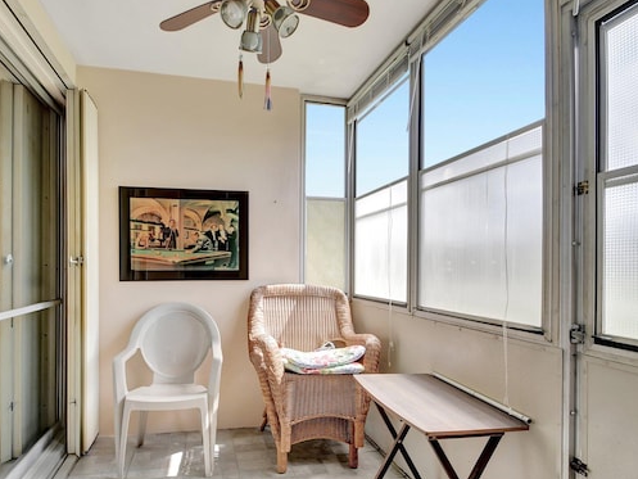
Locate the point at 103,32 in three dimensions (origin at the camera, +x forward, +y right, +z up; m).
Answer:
(2.29, -1.33, 1.27)

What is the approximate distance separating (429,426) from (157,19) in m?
2.49

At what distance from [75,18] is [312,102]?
5.89 feet

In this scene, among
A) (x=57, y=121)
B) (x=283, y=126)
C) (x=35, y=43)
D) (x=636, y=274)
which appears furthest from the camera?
(x=283, y=126)

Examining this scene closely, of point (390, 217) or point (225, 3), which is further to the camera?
point (390, 217)

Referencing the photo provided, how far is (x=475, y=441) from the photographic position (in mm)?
1810

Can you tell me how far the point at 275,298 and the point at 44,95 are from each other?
6.60 ft

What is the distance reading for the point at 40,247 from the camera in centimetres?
223

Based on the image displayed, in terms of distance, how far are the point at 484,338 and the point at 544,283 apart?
1.29 ft

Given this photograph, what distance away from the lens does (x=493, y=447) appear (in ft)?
4.95

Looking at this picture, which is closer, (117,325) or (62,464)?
(62,464)

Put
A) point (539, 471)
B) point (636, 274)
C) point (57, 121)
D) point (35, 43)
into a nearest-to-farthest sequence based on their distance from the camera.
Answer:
point (636, 274)
point (539, 471)
point (35, 43)
point (57, 121)

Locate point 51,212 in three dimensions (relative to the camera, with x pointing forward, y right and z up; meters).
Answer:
(2.37, -1.73, 0.17)

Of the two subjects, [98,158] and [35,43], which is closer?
[35,43]

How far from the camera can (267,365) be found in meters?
2.33

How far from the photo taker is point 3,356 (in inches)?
70.2

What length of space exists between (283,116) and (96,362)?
7.67 feet

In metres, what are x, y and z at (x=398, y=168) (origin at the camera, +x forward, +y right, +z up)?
(2.62, 0.51, 0.46)

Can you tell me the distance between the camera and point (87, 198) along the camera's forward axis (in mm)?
2438

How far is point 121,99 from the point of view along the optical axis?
2783 millimetres

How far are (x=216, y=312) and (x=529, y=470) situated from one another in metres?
2.13

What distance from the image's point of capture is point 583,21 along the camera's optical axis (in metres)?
1.44

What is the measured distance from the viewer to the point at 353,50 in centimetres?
263
